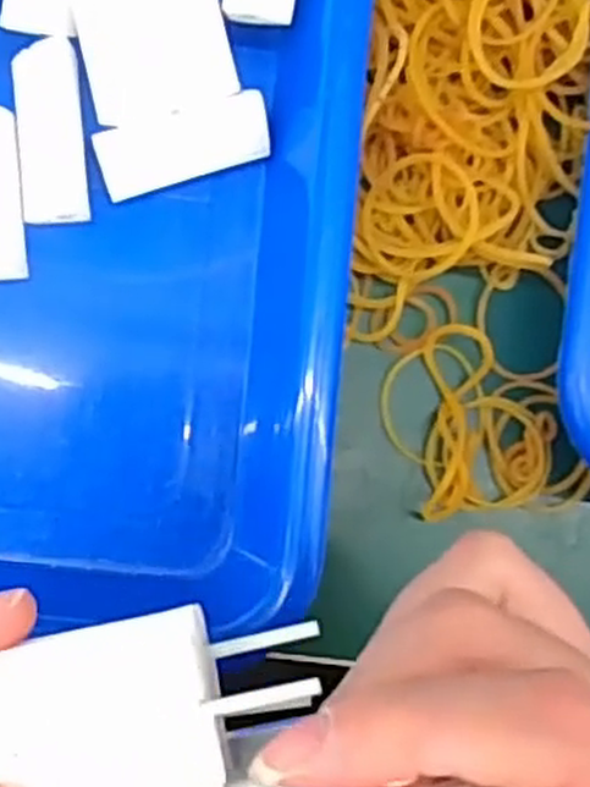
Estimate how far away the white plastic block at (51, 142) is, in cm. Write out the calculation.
Edges: (42, 39), (58, 224)
Real size ≈ 5.0 cm
Size in the image = √((58 - 42)² + (224 - 39)²) = 186 px
Focal length ≈ 930 px
Distance = focal length × real size / size in the image = 930 × 5.0 / 186 = 25.0 cm
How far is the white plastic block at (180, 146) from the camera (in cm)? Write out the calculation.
Edges: (99, 170), (267, 121)
Real size ≈ 4.7 cm
Size in the image = √((267 - 99)² + (170 - 121)²) = 175 px
Distance = focal length × real size / size in the image = 930 × 4.7 / 175 = 25.0 cm
